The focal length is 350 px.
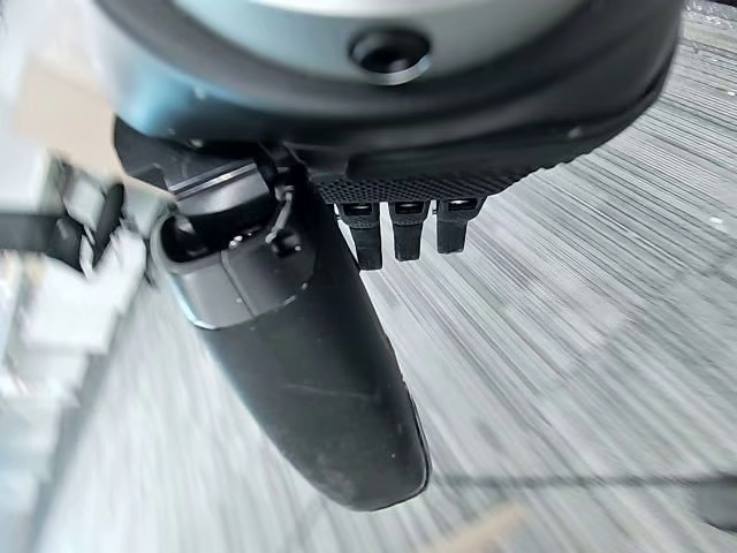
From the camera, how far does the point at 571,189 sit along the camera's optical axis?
0.646 meters

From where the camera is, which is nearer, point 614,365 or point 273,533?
point 614,365

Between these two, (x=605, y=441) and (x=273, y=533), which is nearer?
(x=605, y=441)

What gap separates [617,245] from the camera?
576 millimetres

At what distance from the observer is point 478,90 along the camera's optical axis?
0.152ft

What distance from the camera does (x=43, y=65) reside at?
148.3 cm

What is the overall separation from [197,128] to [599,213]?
709 mm

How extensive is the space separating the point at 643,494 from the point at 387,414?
0.619 m

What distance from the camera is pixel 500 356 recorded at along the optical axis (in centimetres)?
67.4

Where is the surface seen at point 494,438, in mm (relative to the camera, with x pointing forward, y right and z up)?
(644, 235, -280)

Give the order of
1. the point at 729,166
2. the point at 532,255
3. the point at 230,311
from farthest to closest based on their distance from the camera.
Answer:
the point at 532,255 → the point at 729,166 → the point at 230,311

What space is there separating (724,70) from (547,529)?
0.758 metres

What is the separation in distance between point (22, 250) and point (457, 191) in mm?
2499

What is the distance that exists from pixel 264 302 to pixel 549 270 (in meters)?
0.683

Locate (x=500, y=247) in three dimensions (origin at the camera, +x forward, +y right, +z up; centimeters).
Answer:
(72.1, 27.5, 8.4)

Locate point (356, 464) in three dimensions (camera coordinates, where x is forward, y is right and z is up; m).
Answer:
(0.082, -0.003, -0.042)

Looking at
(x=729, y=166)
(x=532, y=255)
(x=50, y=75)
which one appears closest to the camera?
(x=729, y=166)

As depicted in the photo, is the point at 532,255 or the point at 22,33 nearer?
the point at 532,255

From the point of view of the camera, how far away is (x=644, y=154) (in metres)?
0.573

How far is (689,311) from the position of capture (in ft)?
1.627

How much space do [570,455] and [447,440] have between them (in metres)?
0.227

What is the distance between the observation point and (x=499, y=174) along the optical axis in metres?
0.065

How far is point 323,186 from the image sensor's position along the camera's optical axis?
0.218ft
